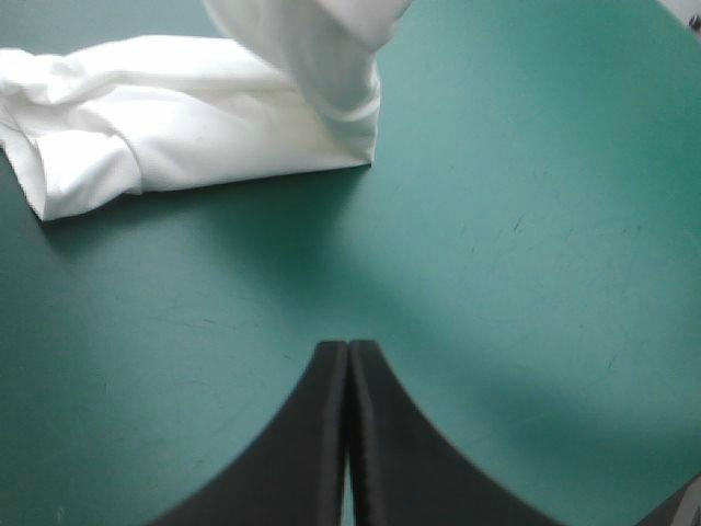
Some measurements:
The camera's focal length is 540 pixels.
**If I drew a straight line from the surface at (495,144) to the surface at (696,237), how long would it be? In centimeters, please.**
Best guess: 20.6 centimeters.

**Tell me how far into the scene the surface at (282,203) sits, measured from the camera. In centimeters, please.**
Its depth is about 43.1 centimeters.

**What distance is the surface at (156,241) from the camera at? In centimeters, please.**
38.6 centimeters.

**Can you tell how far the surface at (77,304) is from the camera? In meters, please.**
Around 0.354 meters.

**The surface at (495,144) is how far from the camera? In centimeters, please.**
Roughly 52.1 centimeters.

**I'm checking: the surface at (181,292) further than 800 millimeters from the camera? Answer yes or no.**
No

